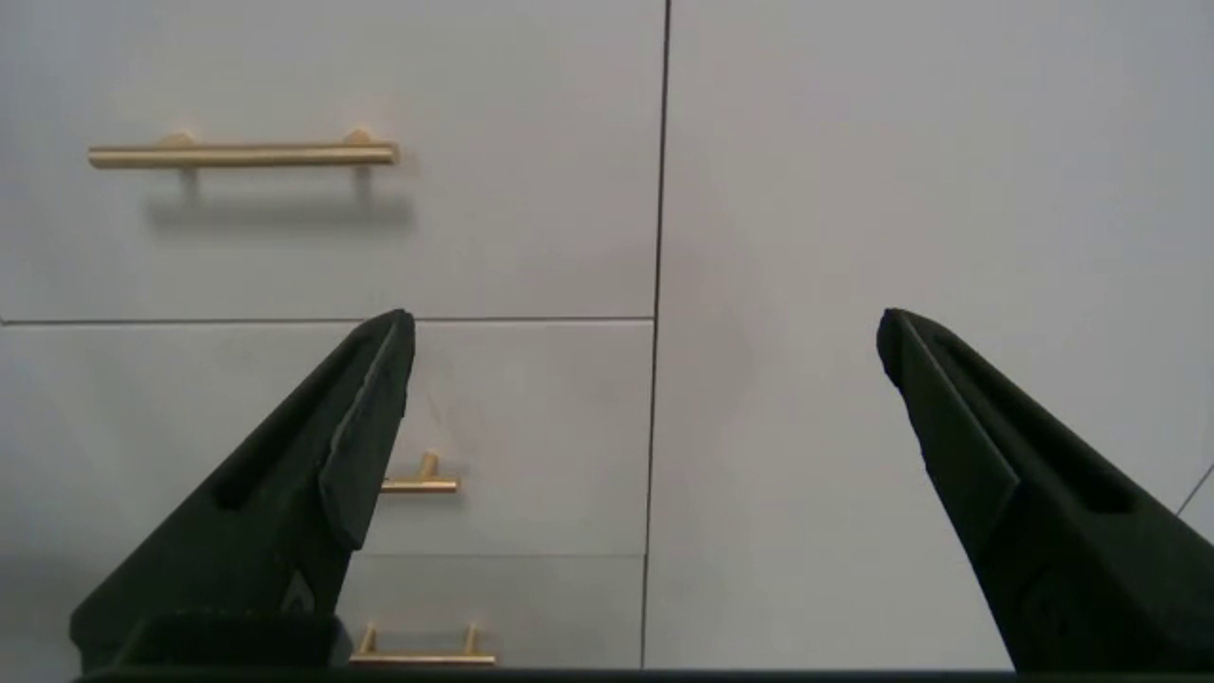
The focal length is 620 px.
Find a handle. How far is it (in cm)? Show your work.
Pixel: (175, 152)
Endpoints: (90, 151), (397, 147)
Apparent span = sqrt((397 - 90)^2 + (151 - 147)^2) = 307 px
Physical span: about 14.7 cm
Depth = focal length * physical span / apparent span = 620 * 14.7 / 307 = 29.7 cm
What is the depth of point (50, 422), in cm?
41.4
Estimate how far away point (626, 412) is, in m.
0.423
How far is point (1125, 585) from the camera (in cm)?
6.6
